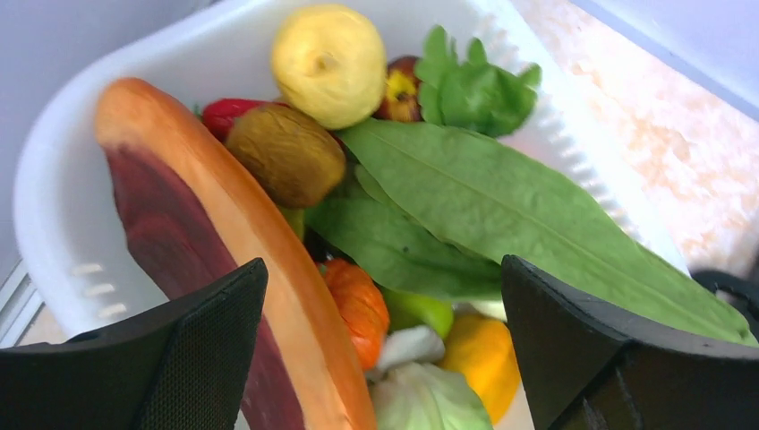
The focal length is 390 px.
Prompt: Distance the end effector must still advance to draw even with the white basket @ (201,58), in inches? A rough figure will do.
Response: 5 in

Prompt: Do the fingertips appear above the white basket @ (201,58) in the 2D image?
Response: no

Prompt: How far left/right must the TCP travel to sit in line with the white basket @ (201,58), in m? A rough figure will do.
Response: 0.10 m to the left

